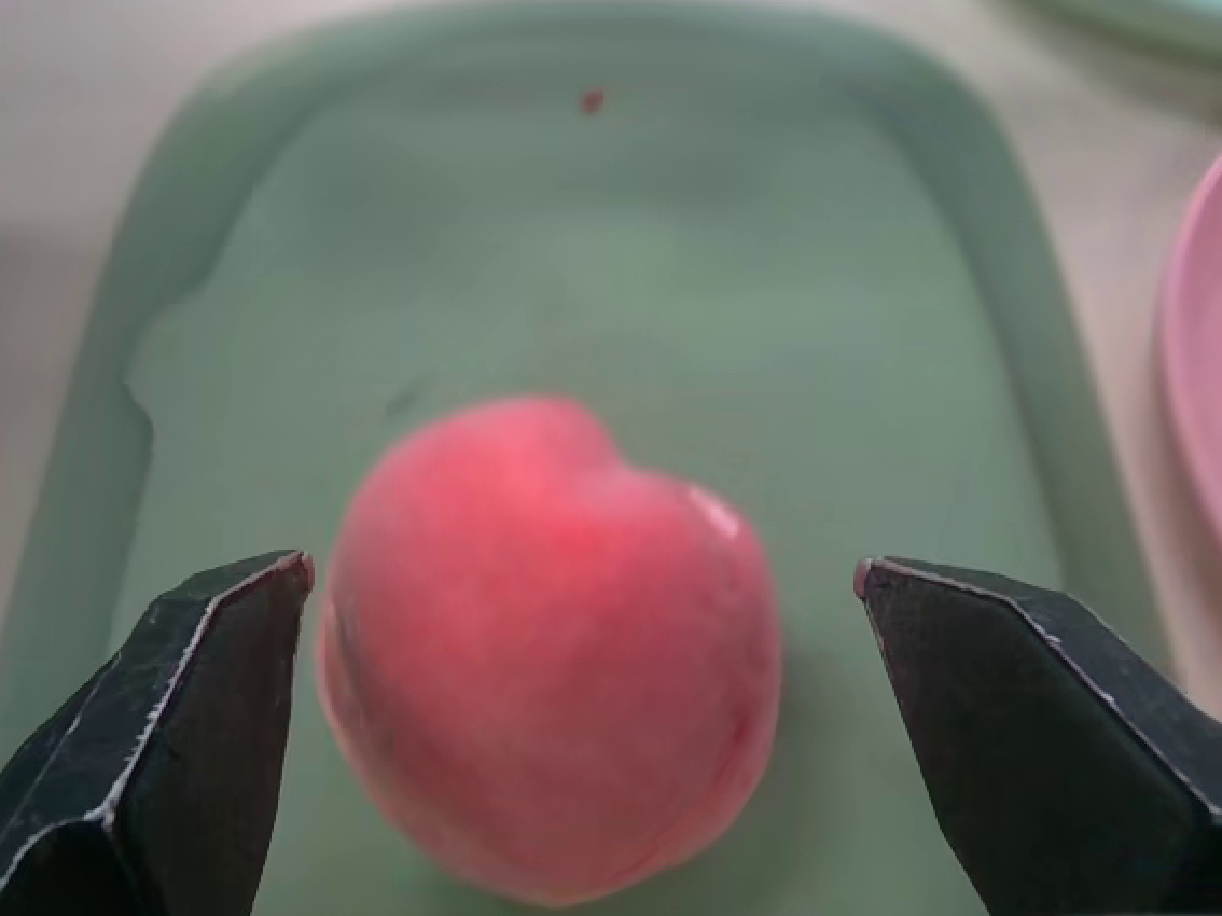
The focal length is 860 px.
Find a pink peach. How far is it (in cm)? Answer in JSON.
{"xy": [548, 664], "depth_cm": 9.4}
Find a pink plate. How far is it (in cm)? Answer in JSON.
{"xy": [1186, 389], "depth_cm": 15.8}
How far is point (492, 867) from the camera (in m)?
0.101
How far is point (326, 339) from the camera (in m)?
0.178
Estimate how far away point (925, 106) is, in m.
0.199
